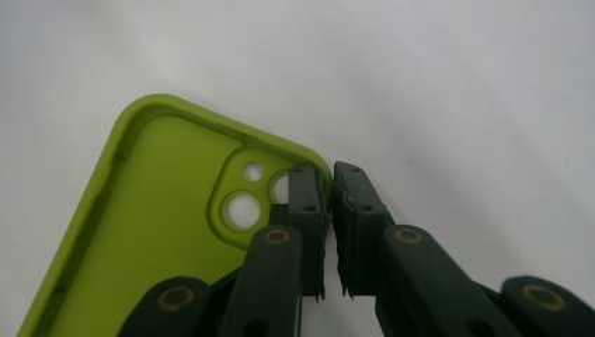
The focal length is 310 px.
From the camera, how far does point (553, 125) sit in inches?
4.92

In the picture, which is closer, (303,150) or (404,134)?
(303,150)

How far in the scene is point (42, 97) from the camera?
0.117m

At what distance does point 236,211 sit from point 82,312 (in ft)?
0.178

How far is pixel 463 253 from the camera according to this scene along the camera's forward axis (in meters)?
0.117

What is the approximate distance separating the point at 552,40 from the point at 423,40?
57 millimetres

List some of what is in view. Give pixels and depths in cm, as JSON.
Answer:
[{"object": "case", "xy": [153, 216], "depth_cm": 9.2}]

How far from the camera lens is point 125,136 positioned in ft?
0.292

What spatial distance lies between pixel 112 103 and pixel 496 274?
6.38 inches

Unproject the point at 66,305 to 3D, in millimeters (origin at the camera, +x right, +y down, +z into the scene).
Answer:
(-68, 41, 90)

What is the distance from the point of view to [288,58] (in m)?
0.123

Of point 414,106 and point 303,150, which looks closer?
point 303,150

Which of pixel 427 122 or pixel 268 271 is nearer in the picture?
pixel 268 271

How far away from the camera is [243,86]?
0.397 feet

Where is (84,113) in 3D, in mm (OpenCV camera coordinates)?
(-82, -21, 117)

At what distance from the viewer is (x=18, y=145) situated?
11.4 centimetres

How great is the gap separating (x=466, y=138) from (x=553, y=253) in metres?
0.056

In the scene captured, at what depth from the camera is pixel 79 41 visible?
12.0 cm
